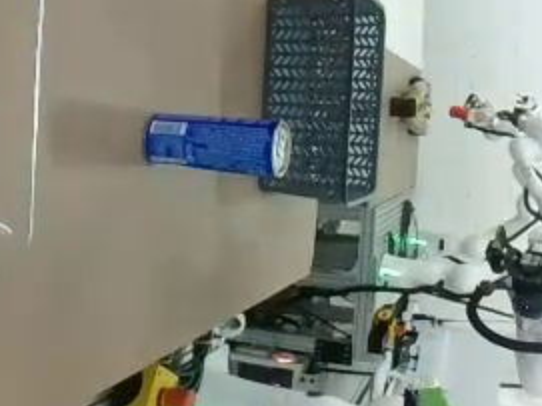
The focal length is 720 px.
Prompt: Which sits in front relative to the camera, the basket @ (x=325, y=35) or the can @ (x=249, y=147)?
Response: the can

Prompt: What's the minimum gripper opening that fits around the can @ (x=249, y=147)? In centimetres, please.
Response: ~4.8 centimetres

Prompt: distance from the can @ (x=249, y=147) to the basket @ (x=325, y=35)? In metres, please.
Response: ~0.331 metres

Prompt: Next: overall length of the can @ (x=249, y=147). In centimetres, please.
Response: ~13.9 centimetres

